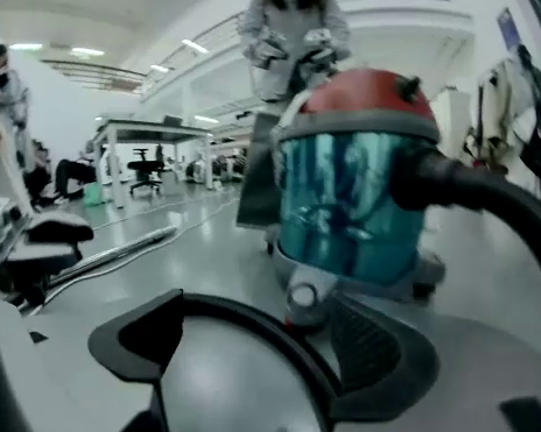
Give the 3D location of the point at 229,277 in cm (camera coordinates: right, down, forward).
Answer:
(-10.3, 15.7, 42.5)

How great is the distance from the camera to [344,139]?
0.217 meters

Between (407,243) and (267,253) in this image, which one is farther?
(267,253)

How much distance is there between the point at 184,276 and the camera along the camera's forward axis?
419 millimetres

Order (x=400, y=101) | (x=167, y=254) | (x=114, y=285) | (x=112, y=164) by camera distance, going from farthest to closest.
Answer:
(x=112, y=164)
(x=167, y=254)
(x=114, y=285)
(x=400, y=101)

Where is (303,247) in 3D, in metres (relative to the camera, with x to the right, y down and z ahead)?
(0.057, 0.054, 0.300)

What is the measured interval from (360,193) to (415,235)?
0.113 m

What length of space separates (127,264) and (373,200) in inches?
25.36

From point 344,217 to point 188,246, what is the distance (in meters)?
0.535

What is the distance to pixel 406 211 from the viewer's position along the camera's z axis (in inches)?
8.54

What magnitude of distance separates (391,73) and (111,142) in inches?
69.57

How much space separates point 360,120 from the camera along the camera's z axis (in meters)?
0.196

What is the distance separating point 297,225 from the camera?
30.2cm

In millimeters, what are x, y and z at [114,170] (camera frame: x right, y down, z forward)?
(-1308, -376, 1136)

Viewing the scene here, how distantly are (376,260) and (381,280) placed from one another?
39 millimetres

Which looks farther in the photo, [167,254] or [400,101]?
[167,254]

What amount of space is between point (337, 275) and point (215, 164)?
3.035 meters

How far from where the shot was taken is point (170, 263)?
472 mm

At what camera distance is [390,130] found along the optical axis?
7.32 inches

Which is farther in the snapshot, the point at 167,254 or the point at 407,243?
the point at 167,254

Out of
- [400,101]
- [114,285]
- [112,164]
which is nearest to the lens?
[400,101]

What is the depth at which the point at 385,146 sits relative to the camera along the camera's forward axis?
7.81 inches

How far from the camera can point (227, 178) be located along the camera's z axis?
9.771ft
